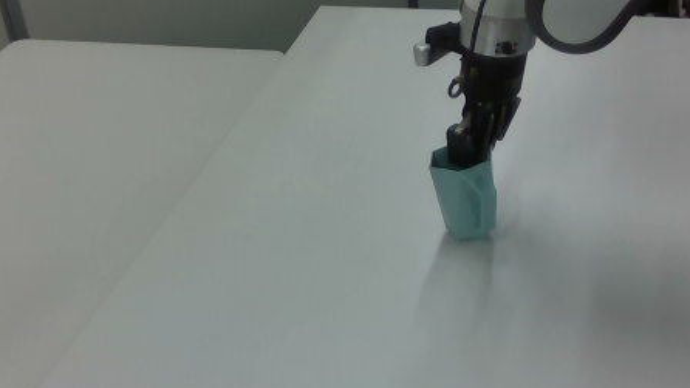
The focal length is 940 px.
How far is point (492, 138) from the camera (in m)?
1.192
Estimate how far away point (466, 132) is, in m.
1.128
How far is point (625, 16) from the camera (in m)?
0.923
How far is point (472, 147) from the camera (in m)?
1.158
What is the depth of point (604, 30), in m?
0.931
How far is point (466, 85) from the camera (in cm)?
112.8
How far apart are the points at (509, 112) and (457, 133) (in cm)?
10.0
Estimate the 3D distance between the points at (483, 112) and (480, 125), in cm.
2.1
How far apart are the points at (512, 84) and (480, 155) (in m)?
0.117
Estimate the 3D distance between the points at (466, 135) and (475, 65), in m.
0.082
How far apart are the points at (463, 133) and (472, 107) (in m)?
0.034
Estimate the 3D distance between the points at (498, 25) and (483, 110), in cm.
11.8
